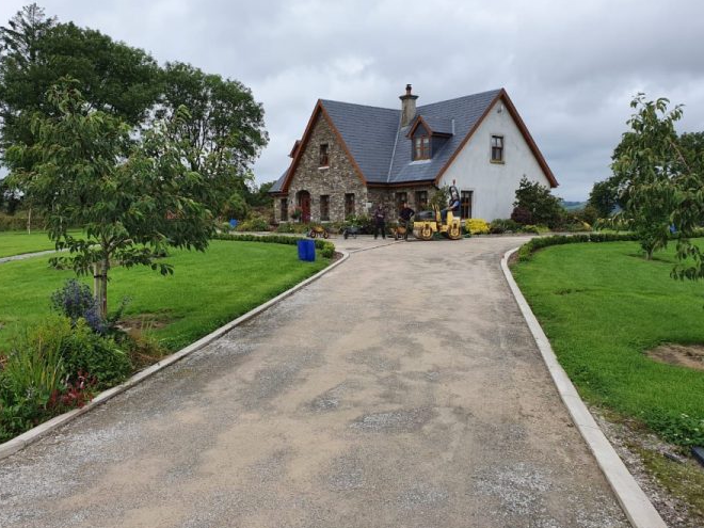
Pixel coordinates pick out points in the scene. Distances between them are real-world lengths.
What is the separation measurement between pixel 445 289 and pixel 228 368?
7.60 meters

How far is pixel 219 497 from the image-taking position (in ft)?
15.6

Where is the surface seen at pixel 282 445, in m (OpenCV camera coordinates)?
(-0.74, 1.94, 5.76)

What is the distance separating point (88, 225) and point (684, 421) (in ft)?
29.5

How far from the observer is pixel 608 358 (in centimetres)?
831

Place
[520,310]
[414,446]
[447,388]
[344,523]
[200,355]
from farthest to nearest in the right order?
[520,310], [200,355], [447,388], [414,446], [344,523]

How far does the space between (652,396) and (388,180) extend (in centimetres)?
2874

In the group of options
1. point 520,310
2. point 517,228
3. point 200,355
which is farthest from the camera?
point 517,228

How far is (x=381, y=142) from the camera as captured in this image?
36.8m

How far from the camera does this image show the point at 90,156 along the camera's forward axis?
365 inches

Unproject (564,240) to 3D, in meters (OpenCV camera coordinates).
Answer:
(10.37, -1.14, 26.14)

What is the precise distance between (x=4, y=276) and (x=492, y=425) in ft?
60.6

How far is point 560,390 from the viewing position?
23.3 feet

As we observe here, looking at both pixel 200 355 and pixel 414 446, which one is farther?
pixel 200 355

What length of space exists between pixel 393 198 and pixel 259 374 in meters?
27.5

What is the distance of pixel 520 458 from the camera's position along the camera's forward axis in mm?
5411

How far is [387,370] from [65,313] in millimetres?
5175

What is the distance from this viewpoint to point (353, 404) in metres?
6.84

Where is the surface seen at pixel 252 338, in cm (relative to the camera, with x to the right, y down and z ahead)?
(-186, 140, 1014)

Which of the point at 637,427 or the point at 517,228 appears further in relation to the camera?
the point at 517,228

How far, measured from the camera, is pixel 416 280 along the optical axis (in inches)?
636

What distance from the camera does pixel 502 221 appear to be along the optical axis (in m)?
33.7
